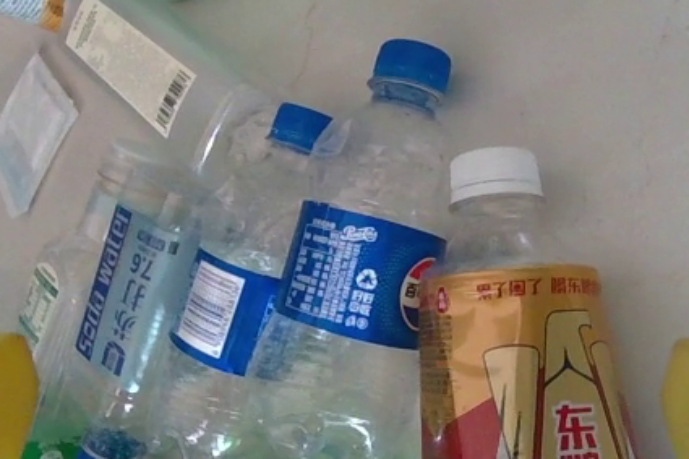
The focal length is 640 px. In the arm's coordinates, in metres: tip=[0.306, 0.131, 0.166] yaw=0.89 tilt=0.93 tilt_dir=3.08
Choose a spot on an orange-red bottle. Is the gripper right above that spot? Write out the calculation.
Orange-red bottle: pixel (530, 385)
Going straight down, the gripper lands at: (591, 338)
Gap right in the picture ≈ -0.013 m
Gap up in the picture ≈ -0.013 m
Picture right, in the arm's axes = (cos(yaw), sin(yaw)) = (cos(0.89), sin(0.89)) = (0.629, 0.777)
Picture up, in the arm's axes = (-sin(yaw), cos(yaw)) = (-0.777, 0.629)
Move = gap right × picture right + gap up × picture up = -0.013 × (0.629, 0.777) + (-0.013) × (-0.777, 0.629) = (0.002, -0.018) m
Target = tip + move = (0.306, 0.131) + (0.002, -0.018) = (0.308, 0.113) m
Distance to move = √(0.002² + (-0.018)²) = 0.018 m
Lined up (within 0.02 m)? 0.018 < 0.02, so yes
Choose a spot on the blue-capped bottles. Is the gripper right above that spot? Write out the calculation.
Blue-capped bottles: pixel (385, 190)
Going straight down, the gripper lands at: (591, 338)
Gap right in the picture ≈ -0.063 m
Gap up in the picture ≈ 0.047 m
Picture right, in the arm's axes = (cos(yaw), sin(yaw)) = (cos(0.89), sin(0.89)) = (0.629, 0.777)
Picture up, in the arm's axes = (-sin(yaw), cos(yaw)) = (-0.777, 0.629)
Move = gap right × picture right + gap up × picture up = -0.063 × (0.629, 0.777) + 0.047 × (-0.777, 0.629) = (-0.076, -0.019) m
Target = tip + move = (0.306, 0.131) + (-0.076, -0.019) = (0.230, 0.112) m
Distance to move = √((-0.076)² + (-0.019)²) = 0.078 m
Lined up (within 0.02 m)? 0.078 ≥ 0.02, so no
